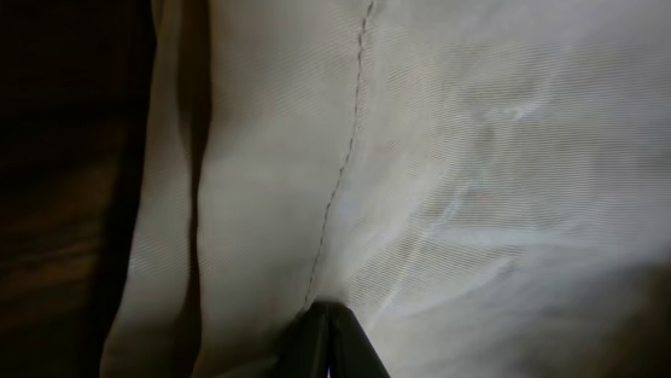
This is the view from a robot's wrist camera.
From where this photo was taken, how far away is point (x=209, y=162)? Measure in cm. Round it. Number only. 7
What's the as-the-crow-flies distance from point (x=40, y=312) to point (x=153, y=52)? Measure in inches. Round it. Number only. 2
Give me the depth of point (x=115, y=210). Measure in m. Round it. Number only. 0.07
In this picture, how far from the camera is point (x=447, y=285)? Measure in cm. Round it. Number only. 12
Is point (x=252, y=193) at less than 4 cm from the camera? No.
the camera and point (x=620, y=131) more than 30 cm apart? No.
